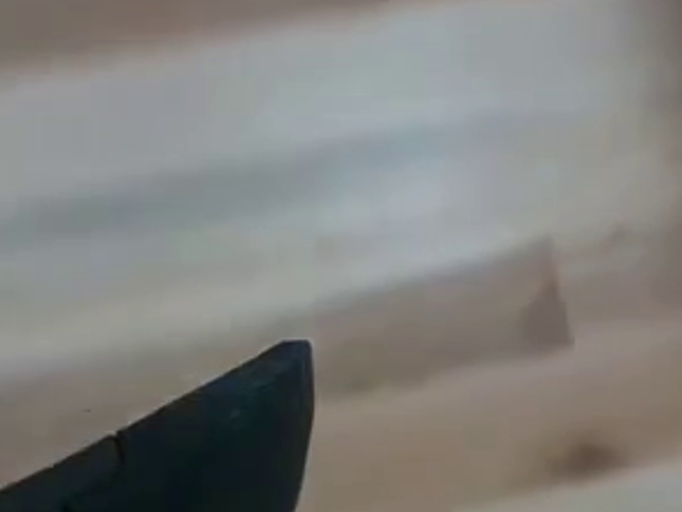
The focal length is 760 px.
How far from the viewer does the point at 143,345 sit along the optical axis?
26.3cm

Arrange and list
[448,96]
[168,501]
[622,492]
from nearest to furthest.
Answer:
[168,501], [622,492], [448,96]

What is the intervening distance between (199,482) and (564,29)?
0.23 metres

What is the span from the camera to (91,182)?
271 mm

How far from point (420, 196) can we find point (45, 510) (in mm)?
204

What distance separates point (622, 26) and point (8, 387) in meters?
0.24

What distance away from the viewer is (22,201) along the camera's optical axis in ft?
0.90

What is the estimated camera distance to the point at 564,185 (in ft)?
0.83

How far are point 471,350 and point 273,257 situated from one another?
0.07 m

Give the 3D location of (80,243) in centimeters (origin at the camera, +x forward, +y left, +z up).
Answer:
(26.9, 8.5, 0.4)

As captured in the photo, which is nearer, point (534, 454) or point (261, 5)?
point (534, 454)

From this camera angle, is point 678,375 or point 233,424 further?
point 678,375

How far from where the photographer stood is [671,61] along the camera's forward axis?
25.5 centimetres

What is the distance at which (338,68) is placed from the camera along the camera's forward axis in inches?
10.52

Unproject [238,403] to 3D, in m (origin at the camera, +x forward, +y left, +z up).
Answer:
(0.086, 0.011, -0.016)

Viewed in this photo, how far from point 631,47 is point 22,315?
0.748 feet

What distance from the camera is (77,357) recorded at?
0.27 meters

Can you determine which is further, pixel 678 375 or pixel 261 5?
pixel 261 5

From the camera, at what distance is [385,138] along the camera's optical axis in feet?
0.86

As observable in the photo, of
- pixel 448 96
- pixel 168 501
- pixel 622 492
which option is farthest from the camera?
pixel 448 96

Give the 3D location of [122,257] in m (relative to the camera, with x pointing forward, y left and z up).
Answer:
(0.267, 0.071, 0.000)

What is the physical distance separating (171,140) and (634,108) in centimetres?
16.2

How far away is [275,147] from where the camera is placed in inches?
10.48
